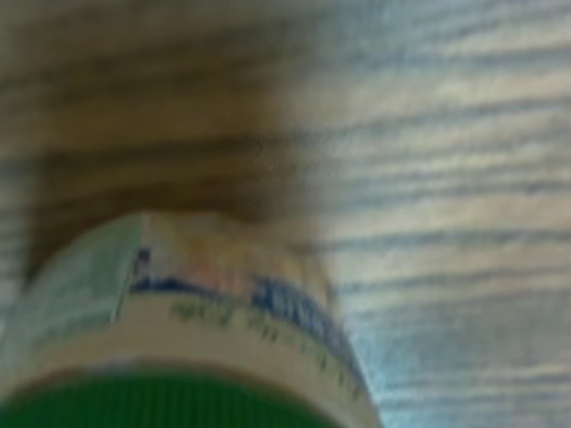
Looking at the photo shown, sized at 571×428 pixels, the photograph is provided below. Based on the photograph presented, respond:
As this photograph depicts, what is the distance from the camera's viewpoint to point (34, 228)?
0.135 m

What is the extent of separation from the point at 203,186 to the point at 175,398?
0.066m

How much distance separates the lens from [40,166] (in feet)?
0.432

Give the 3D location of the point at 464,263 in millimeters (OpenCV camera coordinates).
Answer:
(35, 10, 147)

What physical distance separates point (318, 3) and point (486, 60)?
0.032m

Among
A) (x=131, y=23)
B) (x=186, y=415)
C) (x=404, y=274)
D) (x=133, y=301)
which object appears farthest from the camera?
(x=404, y=274)

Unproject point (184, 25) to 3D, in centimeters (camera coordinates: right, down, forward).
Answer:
(-1.8, -3.4, 12.7)

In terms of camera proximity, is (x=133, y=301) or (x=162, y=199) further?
(x=162, y=199)

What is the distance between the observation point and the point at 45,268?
132 mm

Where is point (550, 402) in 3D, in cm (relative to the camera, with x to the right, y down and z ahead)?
(5.6, 4.1, 16.0)

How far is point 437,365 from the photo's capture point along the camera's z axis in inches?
6.07

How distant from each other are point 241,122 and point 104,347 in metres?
0.061

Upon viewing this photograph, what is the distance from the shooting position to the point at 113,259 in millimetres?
111

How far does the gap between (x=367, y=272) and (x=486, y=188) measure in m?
0.028

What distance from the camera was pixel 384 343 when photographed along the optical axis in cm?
15.1

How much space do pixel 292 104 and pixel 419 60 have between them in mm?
24

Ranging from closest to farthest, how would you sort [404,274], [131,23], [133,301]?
[133,301] → [131,23] → [404,274]

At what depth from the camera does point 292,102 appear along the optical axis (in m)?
0.133

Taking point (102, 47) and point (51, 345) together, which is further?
point (102, 47)

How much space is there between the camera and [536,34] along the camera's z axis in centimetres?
13.4

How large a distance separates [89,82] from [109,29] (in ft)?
0.033

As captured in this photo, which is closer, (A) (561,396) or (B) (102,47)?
(B) (102,47)

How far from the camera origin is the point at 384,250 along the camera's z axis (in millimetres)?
145
